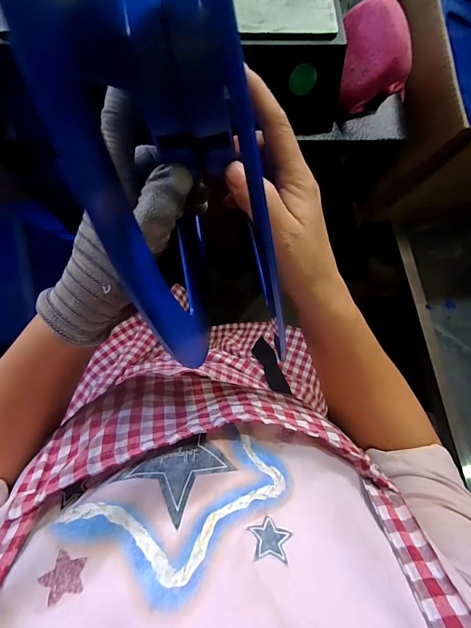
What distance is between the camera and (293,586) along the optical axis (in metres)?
0.178

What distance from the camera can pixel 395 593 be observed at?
179 millimetres

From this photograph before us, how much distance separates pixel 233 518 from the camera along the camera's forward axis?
0.665 feet

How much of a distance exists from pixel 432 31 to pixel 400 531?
1.925 ft

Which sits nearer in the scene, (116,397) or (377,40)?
(116,397)

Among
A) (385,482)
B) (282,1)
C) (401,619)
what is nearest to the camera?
(401,619)

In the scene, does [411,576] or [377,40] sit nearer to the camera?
[411,576]

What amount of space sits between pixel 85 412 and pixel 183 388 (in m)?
0.079

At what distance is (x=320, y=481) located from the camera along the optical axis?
0.229 meters

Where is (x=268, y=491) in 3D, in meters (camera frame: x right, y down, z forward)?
(0.020, 0.112, 0.216)

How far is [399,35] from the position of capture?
38.3 cm

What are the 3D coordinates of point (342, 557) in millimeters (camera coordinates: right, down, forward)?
(60, 136, 194)

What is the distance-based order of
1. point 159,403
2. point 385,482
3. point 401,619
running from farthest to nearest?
point 159,403
point 385,482
point 401,619

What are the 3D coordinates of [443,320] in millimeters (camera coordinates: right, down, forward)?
(411, 13, 675)

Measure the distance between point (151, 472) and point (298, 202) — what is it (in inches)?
7.41

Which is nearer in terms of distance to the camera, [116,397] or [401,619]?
[401,619]

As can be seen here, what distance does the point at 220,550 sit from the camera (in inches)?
7.24

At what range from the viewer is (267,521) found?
0.663ft

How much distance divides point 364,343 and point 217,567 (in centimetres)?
18.1

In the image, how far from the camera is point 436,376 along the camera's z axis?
25.80 inches

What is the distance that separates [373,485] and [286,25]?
455 millimetres

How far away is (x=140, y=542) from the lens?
0.625 ft
